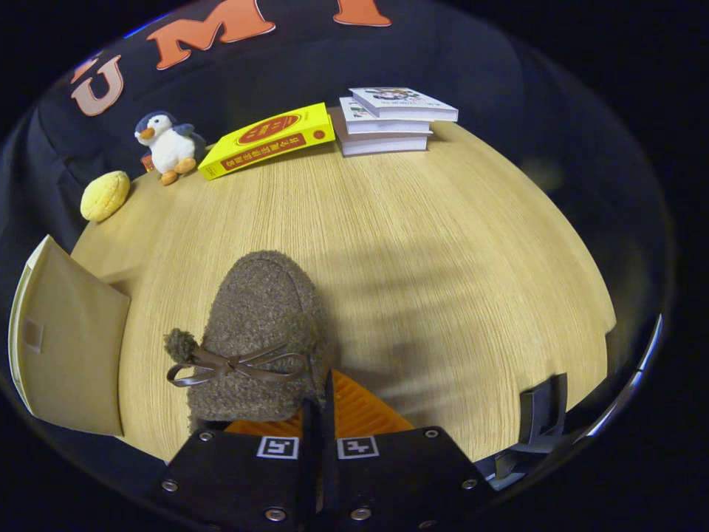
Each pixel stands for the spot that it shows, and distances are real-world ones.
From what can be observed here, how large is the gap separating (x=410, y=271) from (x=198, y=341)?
238 mm

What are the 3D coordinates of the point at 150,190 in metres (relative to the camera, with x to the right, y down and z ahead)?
(-0.512, -0.238, 0.429)

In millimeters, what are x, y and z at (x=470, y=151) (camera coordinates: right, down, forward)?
(232, -249, 378)

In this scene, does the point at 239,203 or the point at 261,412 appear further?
the point at 239,203

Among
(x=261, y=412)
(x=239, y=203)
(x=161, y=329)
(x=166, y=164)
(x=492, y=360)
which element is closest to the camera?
(x=261, y=412)

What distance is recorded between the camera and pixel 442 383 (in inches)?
6.75

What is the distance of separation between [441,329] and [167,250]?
1.279ft

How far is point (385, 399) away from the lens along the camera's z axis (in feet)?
0.550

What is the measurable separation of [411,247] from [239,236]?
215 mm

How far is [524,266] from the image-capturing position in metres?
0.235

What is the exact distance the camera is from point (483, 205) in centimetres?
29.6

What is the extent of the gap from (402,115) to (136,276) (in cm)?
52.8

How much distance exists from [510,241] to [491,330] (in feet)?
0.447

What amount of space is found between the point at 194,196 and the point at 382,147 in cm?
35.8

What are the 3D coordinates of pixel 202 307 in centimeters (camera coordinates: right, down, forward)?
(-16.9, 5.3, 23.0)

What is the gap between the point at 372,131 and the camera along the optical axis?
13.54 inches

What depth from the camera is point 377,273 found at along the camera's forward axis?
241 millimetres

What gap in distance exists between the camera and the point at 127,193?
1.419 feet

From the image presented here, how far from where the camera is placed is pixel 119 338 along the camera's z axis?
0.195 meters

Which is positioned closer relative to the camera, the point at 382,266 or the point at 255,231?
the point at 382,266

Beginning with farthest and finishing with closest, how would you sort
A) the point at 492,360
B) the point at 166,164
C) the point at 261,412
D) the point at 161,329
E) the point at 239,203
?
1. the point at 166,164
2. the point at 239,203
3. the point at 161,329
4. the point at 492,360
5. the point at 261,412

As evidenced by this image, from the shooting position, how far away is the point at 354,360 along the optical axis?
19.0cm

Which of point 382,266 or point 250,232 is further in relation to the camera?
point 250,232
